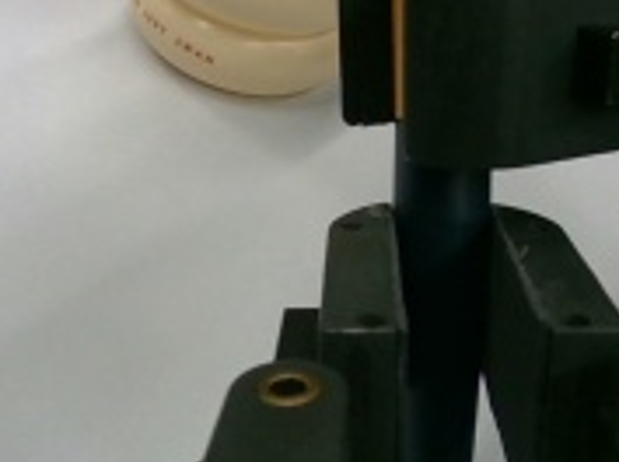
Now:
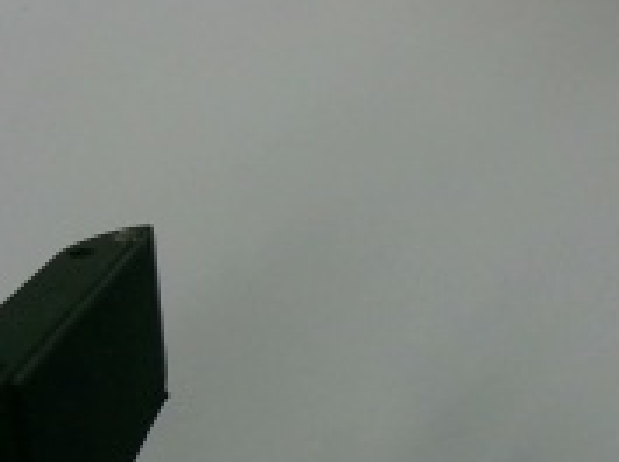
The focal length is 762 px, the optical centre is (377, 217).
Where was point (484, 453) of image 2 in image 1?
out of view
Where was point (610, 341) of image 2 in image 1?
out of view
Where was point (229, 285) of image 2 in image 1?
out of view
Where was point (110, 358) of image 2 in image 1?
on the gripper
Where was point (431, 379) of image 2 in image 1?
out of view
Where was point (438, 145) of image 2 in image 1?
[193, 449]
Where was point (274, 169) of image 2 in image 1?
out of view
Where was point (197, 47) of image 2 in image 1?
out of view
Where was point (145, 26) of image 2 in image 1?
out of view
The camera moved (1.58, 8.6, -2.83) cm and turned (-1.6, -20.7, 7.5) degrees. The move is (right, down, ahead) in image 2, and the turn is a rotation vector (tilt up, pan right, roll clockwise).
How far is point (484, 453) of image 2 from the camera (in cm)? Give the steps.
Same point in image 1: out of view, so can't triangulate
Estimated depth ≈ 18.2 cm
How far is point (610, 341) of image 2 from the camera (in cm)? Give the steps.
Same point in image 1: out of view, so can't triangulate
Estimated depth ≈ 20.1 cm
